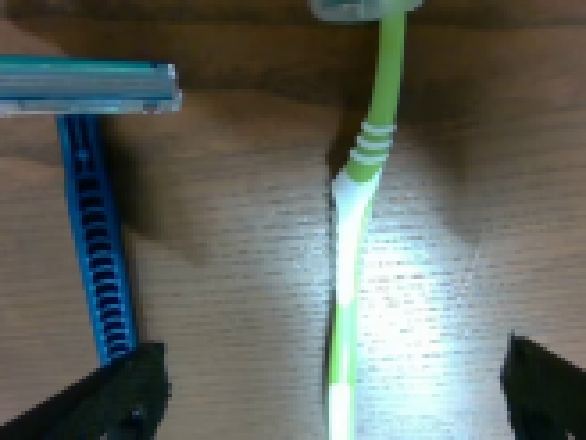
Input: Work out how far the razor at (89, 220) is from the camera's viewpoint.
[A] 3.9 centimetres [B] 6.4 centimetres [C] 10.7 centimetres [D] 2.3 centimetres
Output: [C]
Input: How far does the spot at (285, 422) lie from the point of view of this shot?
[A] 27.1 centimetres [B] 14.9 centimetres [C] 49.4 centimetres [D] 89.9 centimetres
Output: [B]
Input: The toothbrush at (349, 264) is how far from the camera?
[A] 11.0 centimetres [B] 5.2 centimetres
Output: [A]
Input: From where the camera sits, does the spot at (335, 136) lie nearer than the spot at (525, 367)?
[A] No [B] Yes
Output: [A]
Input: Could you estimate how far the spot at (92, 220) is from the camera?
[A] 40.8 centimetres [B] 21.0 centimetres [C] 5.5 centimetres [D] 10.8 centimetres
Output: [D]
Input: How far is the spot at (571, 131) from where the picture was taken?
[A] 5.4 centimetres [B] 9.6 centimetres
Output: [B]
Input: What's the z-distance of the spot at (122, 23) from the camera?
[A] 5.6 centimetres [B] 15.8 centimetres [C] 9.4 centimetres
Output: [C]
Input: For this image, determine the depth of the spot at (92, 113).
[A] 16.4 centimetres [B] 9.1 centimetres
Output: [B]
